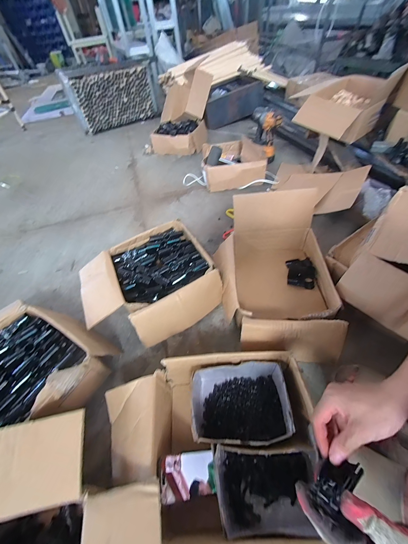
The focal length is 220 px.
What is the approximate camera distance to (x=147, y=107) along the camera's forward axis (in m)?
2.297

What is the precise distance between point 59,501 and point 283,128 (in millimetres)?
2154

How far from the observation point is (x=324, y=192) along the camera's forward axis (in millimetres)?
1094

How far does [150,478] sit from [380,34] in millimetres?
2529

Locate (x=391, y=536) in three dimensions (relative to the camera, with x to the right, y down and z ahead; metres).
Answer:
(0.204, 0.289, 0.246)

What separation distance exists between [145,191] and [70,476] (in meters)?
1.288

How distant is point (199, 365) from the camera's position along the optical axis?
562mm

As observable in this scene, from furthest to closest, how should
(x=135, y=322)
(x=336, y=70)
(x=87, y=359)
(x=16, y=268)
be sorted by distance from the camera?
1. (x=336, y=70)
2. (x=16, y=268)
3. (x=135, y=322)
4. (x=87, y=359)

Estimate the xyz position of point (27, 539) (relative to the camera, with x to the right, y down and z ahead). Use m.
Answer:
(-0.334, 0.508, 0.426)

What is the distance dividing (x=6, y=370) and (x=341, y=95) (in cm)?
182.9

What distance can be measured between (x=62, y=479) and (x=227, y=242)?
0.724 m

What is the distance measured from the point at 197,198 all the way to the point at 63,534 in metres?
1.268

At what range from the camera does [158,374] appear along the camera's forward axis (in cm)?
52.7

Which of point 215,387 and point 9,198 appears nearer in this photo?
point 215,387

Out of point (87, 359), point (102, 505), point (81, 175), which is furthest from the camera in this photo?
point (81, 175)

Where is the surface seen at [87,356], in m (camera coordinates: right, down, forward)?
(-0.297, 0.215, 0.572)

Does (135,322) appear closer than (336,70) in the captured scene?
Yes

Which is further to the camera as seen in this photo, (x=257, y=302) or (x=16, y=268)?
(x=16, y=268)

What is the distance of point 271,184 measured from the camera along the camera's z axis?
1208mm

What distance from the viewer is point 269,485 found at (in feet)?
1.548

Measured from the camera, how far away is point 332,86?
1.185m

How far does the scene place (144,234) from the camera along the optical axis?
0.886 metres

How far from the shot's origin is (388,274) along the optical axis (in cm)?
55.5
